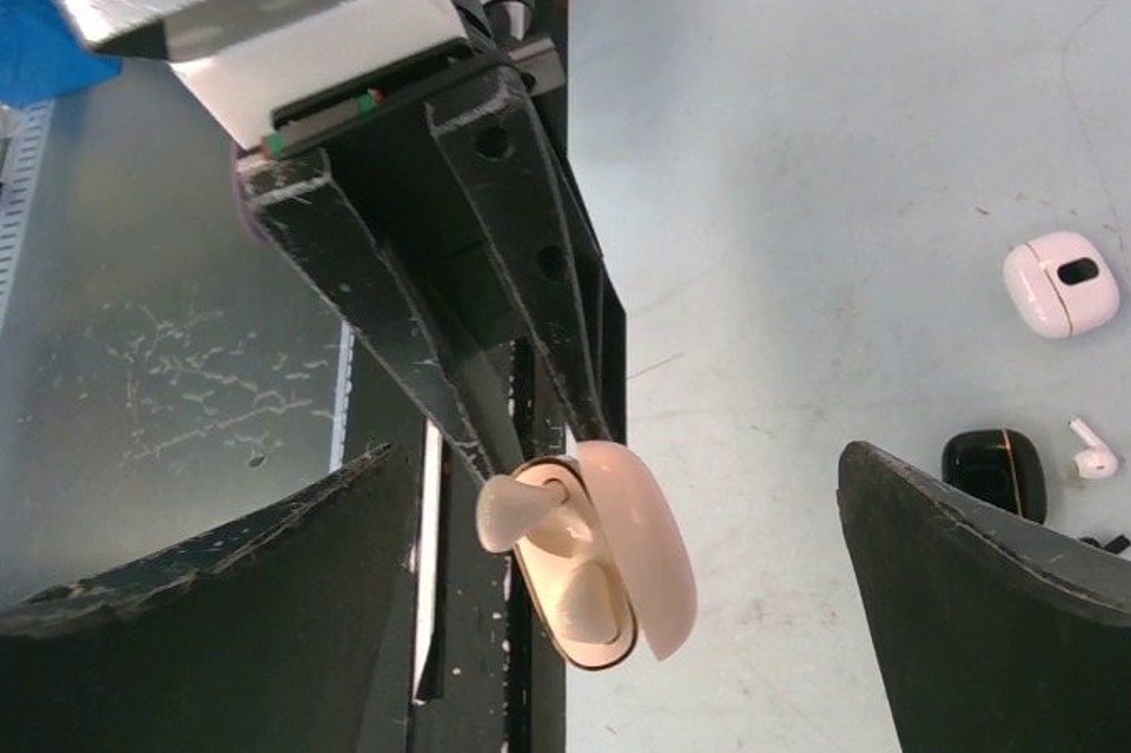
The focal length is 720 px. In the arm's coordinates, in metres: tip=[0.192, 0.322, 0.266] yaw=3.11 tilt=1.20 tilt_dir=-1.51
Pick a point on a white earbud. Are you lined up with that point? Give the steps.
White earbud: pixel (1095, 461)
Going straight down, the gripper lands at: (636, 466)
Offset right in the image ≈ 0.166 m
Offset up in the image ≈ 0.031 m
Image right, in the arm's axes = (cos(yaw), sin(yaw)) = (cos(3.11), sin(3.11)) = (-1.000, 0.032)
Image up, in the arm's axes = (-sin(yaw), cos(yaw)) = (-0.032, -1.000)
Move = offset right × image right + offset up × image up = 0.166 × (-1.000, 0.032) + 0.031 × (-0.032, -1.000) = (-0.167, -0.026) m
Goal = tip + move = (0.192, 0.322) + (-0.167, -0.026) = (0.025, 0.296) m
Distance to move = √((-0.167)² + (-0.026)²) = 0.169 m
Lined up (within 0.02 m)? 0.169 ≥ 0.02, so no
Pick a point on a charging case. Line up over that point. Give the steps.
Charging case: pixel (1059, 281)
Going straight down, the gripper lands at: (636, 466)
Offset right in the image ≈ 0.162 m
Offset up in the image ≈ 0.119 m
Image right, in the arm's axes = (cos(yaw), sin(yaw)) = (cos(3.11), sin(3.11)) = (-1.000, 0.032)
Image up, in the arm's axes = (-sin(yaw), cos(yaw)) = (-0.032, -1.000)
Move = offset right × image right + offset up × image up = 0.162 × (-1.000, 0.032) + 0.119 × (-0.032, -1.000) = (-0.166, -0.114) m
Goal = tip + move = (0.192, 0.322) + (-0.166, -0.114) = (0.026, 0.208) m
Distance to move = √((-0.166)² + (-0.114)²) = 0.201 m
Lined up to begin with (within 0.02 m)? 0.201 ≥ 0.02, so no
